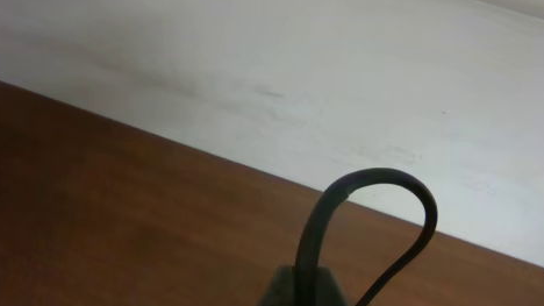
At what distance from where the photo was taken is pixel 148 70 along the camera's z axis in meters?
0.559

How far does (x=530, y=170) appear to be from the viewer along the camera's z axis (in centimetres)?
43.2

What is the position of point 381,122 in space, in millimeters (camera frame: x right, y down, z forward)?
(140, -38, 468)

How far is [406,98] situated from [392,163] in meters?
0.116

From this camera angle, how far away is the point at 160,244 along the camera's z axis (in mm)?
541

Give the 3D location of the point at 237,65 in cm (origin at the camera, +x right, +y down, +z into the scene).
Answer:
(-4.3, -11.1, 48.9)

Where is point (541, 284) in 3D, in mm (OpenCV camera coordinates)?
(413, 202, 536)

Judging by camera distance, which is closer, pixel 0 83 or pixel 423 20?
pixel 423 20

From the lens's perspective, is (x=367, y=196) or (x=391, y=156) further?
(x=367, y=196)

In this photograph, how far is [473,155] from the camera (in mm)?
450

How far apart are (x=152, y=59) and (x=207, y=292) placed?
1.059 ft

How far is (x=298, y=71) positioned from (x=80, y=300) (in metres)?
0.388

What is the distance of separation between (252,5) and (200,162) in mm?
298

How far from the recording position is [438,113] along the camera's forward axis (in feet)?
1.396

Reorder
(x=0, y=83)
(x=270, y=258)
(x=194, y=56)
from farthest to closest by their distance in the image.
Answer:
(x=0, y=83)
(x=270, y=258)
(x=194, y=56)

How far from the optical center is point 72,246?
0.532 m

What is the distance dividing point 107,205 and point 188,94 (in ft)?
0.656

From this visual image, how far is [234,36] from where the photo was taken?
1.504ft

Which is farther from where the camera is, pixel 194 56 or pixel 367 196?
pixel 367 196

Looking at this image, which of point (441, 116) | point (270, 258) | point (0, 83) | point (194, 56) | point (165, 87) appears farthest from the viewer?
point (0, 83)

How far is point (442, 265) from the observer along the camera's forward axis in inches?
21.53

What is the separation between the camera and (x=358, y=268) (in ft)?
1.760

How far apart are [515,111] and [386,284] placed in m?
0.290
